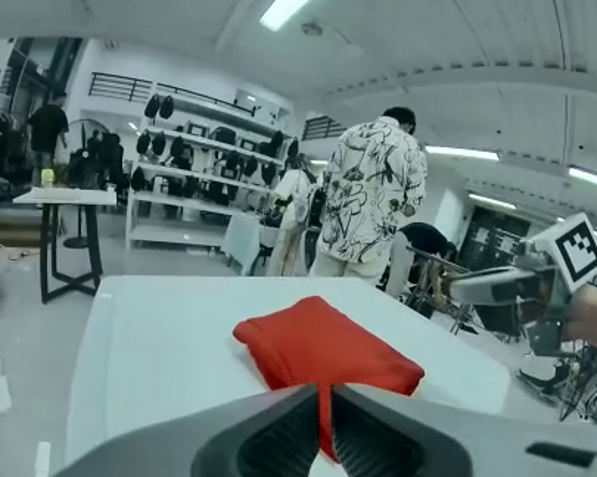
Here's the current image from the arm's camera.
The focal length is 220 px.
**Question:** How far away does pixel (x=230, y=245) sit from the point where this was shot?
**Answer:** 251.7cm

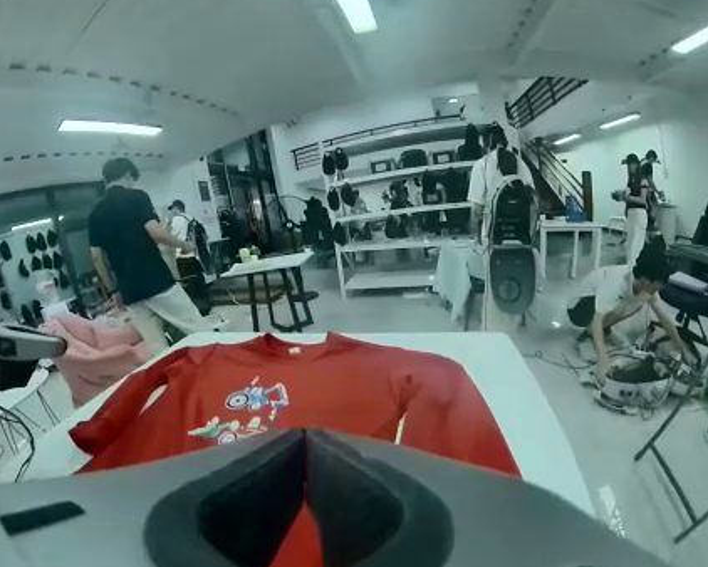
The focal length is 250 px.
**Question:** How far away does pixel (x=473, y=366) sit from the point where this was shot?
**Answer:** 39.4cm

